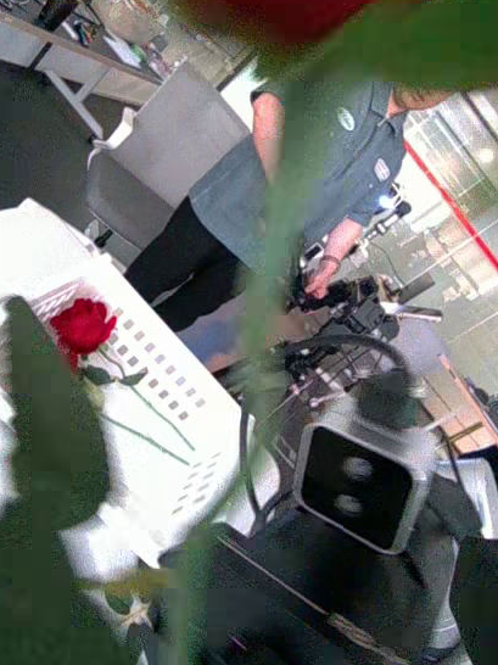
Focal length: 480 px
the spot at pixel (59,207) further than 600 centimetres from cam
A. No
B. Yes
A. No
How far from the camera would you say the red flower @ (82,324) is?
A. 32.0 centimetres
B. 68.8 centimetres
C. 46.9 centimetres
B. 68.8 centimetres
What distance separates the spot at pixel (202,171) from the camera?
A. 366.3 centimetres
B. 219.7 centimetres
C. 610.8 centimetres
B. 219.7 centimetres
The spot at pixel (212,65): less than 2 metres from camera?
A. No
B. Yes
A. No
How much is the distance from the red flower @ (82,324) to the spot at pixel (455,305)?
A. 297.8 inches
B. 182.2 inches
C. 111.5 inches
B. 182.2 inches
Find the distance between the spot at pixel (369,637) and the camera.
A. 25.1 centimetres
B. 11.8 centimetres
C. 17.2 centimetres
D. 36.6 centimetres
C. 17.2 centimetres
